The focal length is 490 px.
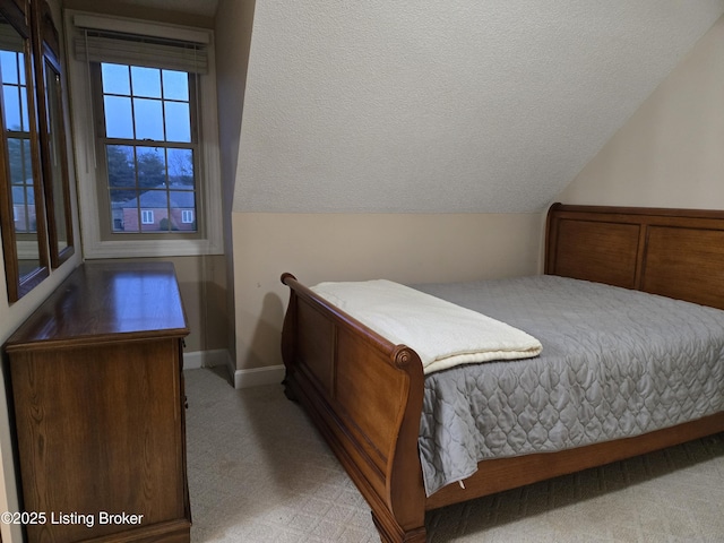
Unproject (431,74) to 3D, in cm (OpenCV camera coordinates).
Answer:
(35, -101, 249)

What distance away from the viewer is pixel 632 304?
2.66 metres

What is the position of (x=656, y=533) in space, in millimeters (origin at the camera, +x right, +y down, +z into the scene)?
(1127, 1002, 1871)

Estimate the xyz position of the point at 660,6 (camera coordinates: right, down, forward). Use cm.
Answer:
(153, -136, 251)

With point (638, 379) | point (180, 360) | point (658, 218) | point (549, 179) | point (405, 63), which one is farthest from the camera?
point (549, 179)

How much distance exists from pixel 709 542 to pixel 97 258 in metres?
3.39

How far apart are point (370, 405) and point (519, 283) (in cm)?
184

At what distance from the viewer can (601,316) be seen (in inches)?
95.8

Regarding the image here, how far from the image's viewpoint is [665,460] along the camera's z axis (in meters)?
2.38

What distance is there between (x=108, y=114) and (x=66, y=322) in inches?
77.2

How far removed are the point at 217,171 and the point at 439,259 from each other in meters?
1.67

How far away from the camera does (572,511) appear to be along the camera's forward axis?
1978 mm

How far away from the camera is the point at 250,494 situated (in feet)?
6.72

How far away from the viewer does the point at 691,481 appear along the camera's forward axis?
2225 millimetres

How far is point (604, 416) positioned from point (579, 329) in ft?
1.32

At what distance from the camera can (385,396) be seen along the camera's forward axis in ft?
5.63

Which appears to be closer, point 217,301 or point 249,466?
point 249,466

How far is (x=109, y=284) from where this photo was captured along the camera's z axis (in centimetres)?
227

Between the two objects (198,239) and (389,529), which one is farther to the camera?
(198,239)

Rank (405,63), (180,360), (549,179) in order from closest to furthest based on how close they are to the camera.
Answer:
1. (180,360)
2. (405,63)
3. (549,179)

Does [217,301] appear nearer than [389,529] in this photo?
No

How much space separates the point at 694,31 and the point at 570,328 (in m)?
1.94

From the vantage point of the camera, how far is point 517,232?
3.82 metres
